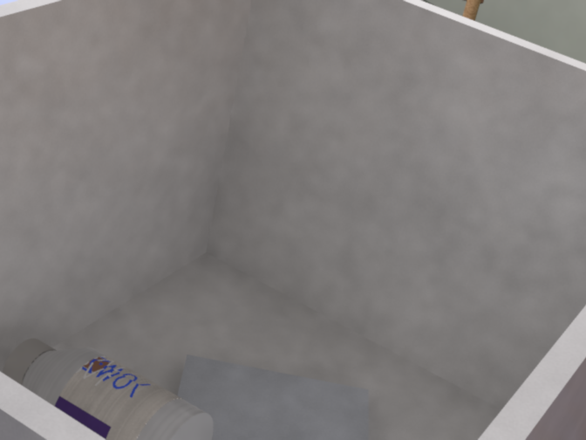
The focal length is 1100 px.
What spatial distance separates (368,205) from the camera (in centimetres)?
67.0

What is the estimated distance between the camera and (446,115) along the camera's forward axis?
2.038ft

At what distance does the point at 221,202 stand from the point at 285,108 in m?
0.09

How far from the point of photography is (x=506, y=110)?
0.60 m

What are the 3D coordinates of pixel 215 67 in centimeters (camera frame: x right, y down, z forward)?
(-4.6, -9.1, 66.2)

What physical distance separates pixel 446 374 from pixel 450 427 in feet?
0.15

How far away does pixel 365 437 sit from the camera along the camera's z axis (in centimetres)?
61.0

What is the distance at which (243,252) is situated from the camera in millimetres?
737

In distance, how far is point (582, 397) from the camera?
388mm

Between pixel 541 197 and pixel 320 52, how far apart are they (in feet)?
0.51

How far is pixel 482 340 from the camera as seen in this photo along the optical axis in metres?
0.66

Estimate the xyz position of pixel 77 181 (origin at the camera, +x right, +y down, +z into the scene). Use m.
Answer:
(-0.115, -0.021, 0.588)

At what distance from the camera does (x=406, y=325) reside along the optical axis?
27.01 inches

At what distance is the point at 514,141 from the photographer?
0.60 m

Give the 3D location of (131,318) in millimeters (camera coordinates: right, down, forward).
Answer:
(-99, 60, 676)

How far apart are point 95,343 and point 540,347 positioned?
26.0 centimetres
